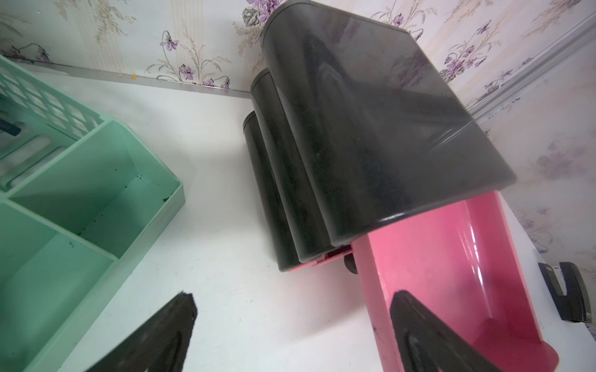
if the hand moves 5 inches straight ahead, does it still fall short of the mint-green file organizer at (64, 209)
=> Nope
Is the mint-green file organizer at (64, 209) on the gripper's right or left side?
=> left
